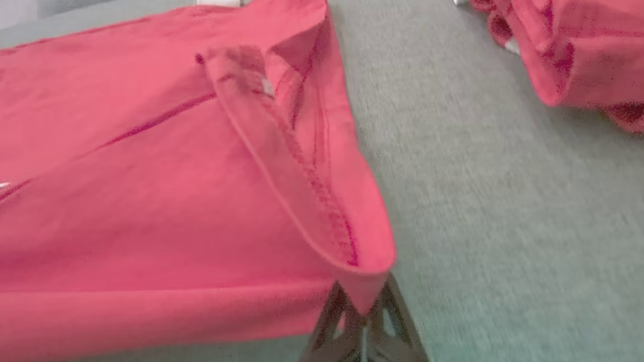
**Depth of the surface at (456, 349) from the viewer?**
The surface at (456, 349) sits about 124 mm away.

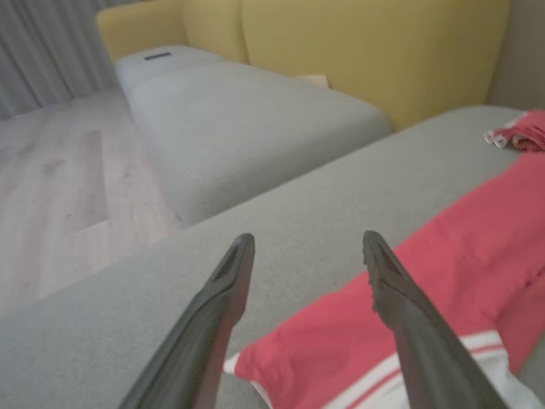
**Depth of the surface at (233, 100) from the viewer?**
The surface at (233, 100) sits about 835 mm away.

